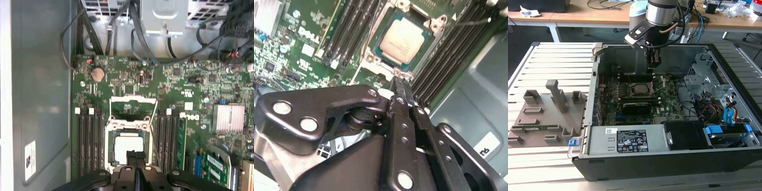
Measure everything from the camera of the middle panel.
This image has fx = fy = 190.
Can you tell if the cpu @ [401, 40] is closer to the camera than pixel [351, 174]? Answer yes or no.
No
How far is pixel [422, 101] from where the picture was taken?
10 in
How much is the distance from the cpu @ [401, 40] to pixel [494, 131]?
5 in
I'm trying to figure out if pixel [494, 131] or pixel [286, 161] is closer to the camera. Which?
Pixel [286, 161]
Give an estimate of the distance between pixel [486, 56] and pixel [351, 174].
9 in
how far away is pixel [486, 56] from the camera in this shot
9 in
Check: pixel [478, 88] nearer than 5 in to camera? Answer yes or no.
No
